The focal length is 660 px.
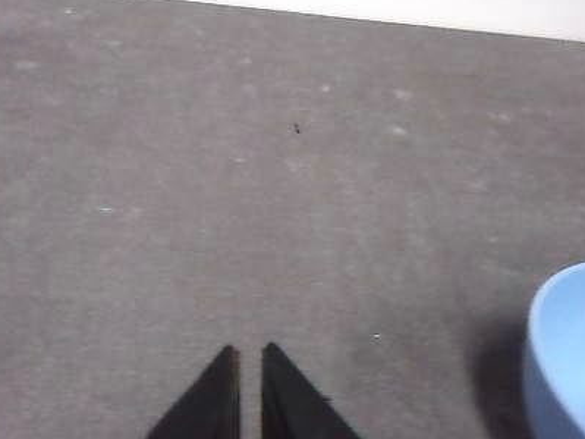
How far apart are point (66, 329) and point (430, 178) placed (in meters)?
0.257

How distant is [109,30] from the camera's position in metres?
0.593

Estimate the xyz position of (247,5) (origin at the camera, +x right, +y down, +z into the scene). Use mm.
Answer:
(-48, -227, 699)

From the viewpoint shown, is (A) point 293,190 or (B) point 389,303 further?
(A) point 293,190

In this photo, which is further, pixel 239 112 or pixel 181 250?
pixel 239 112

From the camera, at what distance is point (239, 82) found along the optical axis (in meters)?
0.532

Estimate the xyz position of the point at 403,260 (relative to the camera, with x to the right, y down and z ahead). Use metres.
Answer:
(0.060, 0.022, 0.363)

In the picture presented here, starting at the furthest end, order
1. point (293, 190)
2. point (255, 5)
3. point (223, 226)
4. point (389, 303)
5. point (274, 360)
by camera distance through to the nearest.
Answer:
1. point (255, 5)
2. point (293, 190)
3. point (223, 226)
4. point (389, 303)
5. point (274, 360)

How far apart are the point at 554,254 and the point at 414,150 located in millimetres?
127

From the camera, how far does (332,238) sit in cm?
37.0

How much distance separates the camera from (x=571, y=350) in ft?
0.923

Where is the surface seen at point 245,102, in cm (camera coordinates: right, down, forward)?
(-3.6, -9.0, 50.4)

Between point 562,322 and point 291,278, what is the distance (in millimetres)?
125

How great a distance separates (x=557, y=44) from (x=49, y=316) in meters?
0.630

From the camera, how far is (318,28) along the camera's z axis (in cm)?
67.4

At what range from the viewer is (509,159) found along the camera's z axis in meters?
0.482

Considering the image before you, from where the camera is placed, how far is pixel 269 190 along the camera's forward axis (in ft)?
1.320

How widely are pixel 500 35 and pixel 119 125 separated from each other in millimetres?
463

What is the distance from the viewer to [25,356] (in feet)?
0.884

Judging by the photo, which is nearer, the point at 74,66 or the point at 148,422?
the point at 148,422

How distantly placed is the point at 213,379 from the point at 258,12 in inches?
24.96

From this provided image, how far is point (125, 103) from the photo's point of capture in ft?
1.553

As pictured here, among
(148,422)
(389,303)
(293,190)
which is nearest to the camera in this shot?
(148,422)
